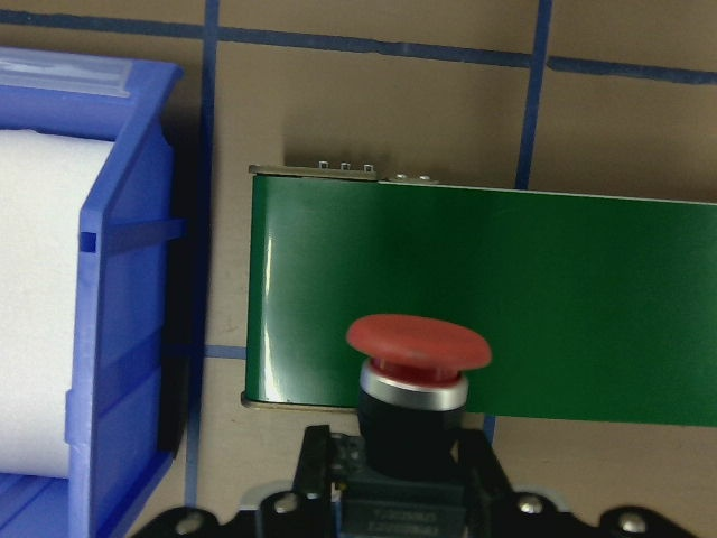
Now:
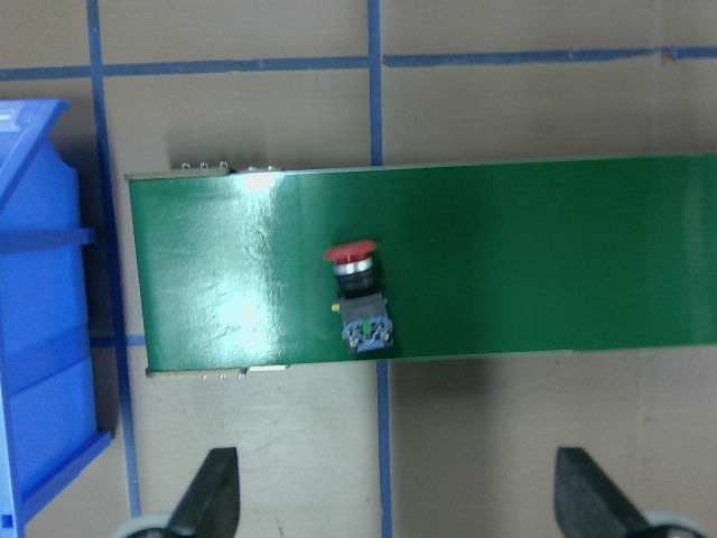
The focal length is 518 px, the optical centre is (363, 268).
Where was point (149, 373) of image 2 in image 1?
[246, 401]
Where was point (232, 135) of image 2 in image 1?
[360, 128]
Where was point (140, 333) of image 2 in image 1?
[222, 345]
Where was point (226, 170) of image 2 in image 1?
[374, 175]
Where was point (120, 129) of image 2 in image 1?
[229, 106]
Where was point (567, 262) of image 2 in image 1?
out of view
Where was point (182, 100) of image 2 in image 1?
[306, 80]
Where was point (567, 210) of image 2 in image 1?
out of view
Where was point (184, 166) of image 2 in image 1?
[299, 158]
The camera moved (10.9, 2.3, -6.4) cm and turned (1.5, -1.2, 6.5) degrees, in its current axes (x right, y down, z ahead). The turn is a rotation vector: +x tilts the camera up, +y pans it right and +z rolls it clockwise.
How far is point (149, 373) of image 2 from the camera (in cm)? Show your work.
In image 1: (246, 401)
Lens distortion: small
Corrected for the turn = (246, 401) rotated by (-1.5, 1.2, -6.5) degrees = (273, 427)
Disparity in x = 273 − 149 = 124 px
Pixels from centre = 273 − 363 = -90 px
Depth = (focal length × move right − pixels from centre × move ahead) / disparity = (518 × 10.9 − (-90) × (-6.4)) / 124 = (5646.2 − 576) / 124 = 5070.2 / 124 = 40.9 cm
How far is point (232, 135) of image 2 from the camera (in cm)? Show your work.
In image 1: (360, 128)
Lens distortion: small
Corrected for the turn = (360, 128) rotated by (-1.5, 1.2, -6.5) degrees = (356, 143)
Disparity in x = 356 − 232 = 124 px
Pixels from centre = 356 − 363 = -7 px
Depth = (focal length × move right − pixels from centre × move ahead) / disparity = (518 × 10.9 − (-7) × (-6.4)) / 124 = (5646.2 − 44.8) / 124 = 5601.4 / 124 = 45.2 cm
